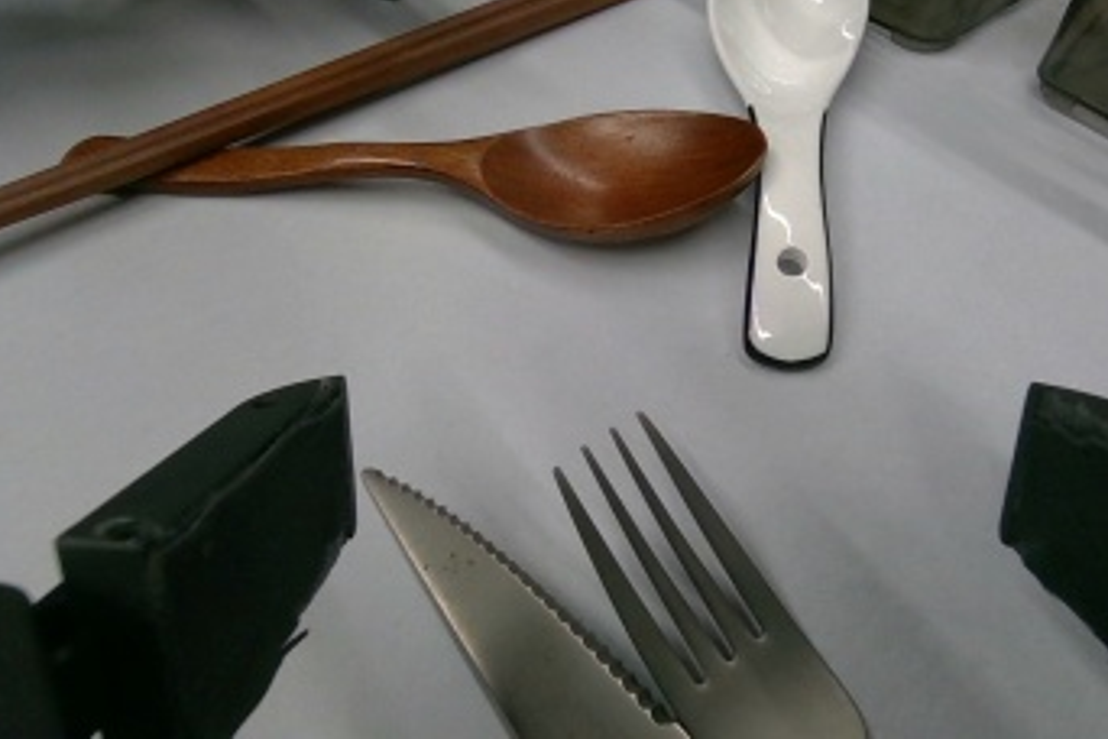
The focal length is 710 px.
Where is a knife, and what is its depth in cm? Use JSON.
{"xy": [503, 607], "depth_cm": 11.5}
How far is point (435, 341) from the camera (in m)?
0.150
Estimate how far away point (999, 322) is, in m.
0.142
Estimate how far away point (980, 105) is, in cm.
18.0
